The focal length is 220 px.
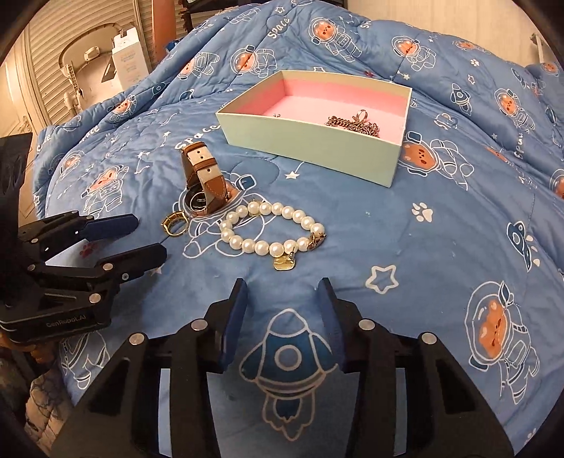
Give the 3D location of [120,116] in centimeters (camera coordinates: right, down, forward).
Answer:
(-40.7, -28.0, 38.1)

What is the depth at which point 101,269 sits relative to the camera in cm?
9.7

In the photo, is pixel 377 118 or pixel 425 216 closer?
pixel 425 216

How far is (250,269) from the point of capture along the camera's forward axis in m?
0.14

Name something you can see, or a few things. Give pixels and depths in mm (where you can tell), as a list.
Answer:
- pearl bracelet (271, 232)
- gold ring (173, 222)
- small ring (360, 115)
- white carton (129, 59)
- brown strap (204, 175): 145 mm

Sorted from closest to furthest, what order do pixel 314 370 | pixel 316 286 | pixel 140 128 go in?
1. pixel 314 370
2. pixel 316 286
3. pixel 140 128

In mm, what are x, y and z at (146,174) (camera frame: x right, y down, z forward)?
(-164, -65, 223)

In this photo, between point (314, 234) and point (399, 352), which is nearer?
point (399, 352)

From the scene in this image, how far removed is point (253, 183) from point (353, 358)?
17.0cm

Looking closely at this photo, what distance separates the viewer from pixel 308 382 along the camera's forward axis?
8.8cm

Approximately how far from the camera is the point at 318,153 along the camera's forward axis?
193mm

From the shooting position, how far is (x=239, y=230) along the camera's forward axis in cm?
16.0

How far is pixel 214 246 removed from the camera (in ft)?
0.49

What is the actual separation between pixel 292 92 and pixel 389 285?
31.7cm

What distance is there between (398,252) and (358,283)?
39 millimetres

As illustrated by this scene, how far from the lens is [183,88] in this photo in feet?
1.34

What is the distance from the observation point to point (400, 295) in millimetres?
113

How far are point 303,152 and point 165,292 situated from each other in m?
0.17
